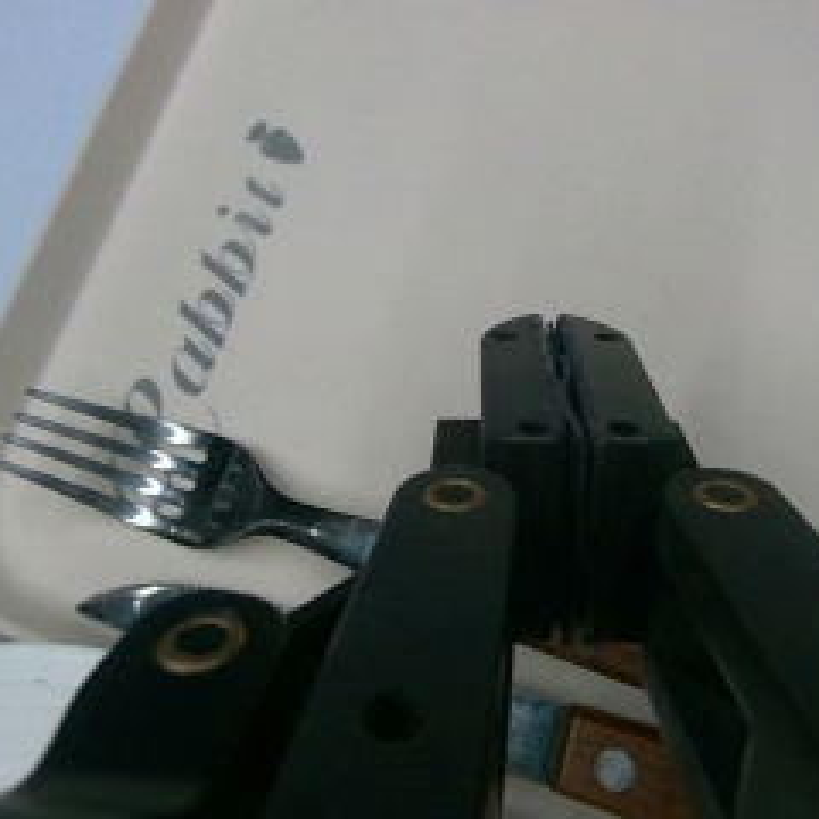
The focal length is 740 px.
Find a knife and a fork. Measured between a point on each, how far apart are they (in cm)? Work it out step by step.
Knife: pixel (585, 752), depth ≈ 11.3 cm
Fork: pixel (209, 496), depth ≈ 15.6 cm
Difference in the image plane ≈ 8.2 cm
Depth difference = 15.6 - 11.3 = 4.3 cm
Distance = √(difference in the image plane² + depth difference²) = √(8.2² + 4.3²) = 9.3 cm
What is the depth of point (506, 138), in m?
0.166
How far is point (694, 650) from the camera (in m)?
0.073
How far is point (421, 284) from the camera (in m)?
0.160
